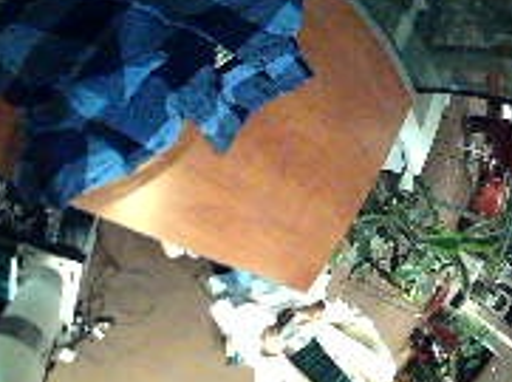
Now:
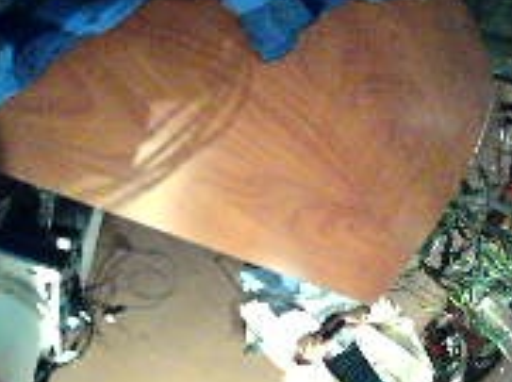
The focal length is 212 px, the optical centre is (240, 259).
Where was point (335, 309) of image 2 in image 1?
[289, 305]
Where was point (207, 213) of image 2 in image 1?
[169, 226]
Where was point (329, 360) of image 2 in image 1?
[293, 355]
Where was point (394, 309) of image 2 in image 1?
[351, 309]
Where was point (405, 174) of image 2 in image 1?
[301, 193]
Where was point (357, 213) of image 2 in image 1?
[264, 222]
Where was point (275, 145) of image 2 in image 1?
[202, 189]
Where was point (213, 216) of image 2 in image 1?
[172, 227]
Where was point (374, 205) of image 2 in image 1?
[277, 216]
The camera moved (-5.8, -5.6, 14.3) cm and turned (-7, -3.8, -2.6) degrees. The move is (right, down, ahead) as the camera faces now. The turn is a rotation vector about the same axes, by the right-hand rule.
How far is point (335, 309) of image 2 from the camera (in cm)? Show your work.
In image 1: (289, 305)
Lens distortion: too large to triangulate
Depth ≈ 52.3 cm
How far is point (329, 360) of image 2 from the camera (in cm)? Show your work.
In image 1: (293, 355)
Lens distortion: too large to triangulate
Depth ≈ 66.4 cm
